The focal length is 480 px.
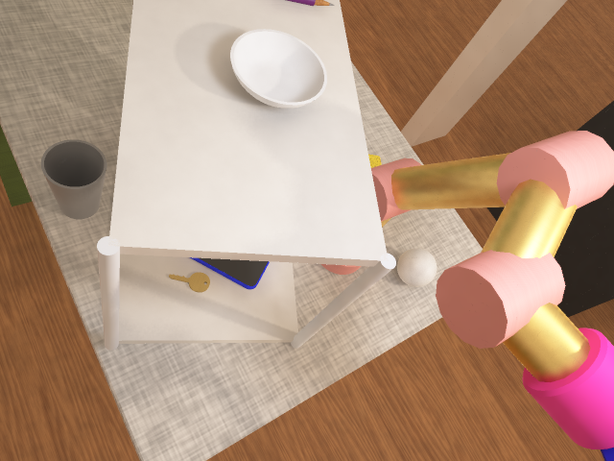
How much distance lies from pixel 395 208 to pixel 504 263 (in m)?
0.21

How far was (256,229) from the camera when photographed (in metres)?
0.39

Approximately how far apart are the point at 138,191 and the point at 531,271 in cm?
29.3

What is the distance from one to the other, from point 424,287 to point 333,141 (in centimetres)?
35.9

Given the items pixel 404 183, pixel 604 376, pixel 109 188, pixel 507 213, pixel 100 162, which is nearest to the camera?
pixel 604 376

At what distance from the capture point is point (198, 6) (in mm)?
481

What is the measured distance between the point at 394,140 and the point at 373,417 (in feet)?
3.25

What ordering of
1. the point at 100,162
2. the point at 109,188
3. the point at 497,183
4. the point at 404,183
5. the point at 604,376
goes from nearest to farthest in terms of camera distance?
the point at 604,376, the point at 497,183, the point at 404,183, the point at 100,162, the point at 109,188

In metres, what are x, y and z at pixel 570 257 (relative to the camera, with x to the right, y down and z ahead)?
(1.017, 0.106, 1.871)

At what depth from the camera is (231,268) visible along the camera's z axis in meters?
0.62

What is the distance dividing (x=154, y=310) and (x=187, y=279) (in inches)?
2.11

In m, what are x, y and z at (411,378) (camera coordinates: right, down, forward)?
(0.348, 0.495, 1.619)

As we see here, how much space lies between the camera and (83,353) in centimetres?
133.0

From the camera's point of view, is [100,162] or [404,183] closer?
[404,183]

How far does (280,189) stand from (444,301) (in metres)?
0.16

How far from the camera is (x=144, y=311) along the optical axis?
56.8 cm

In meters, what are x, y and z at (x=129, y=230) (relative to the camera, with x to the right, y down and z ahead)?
(-0.128, 0.000, 0.349)

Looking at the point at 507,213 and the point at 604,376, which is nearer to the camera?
the point at 604,376

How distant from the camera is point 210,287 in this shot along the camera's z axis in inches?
23.94

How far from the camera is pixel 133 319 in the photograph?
560mm

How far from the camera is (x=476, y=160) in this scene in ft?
1.48

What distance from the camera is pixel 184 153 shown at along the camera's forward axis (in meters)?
0.40

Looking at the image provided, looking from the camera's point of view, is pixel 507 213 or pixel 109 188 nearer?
pixel 507 213
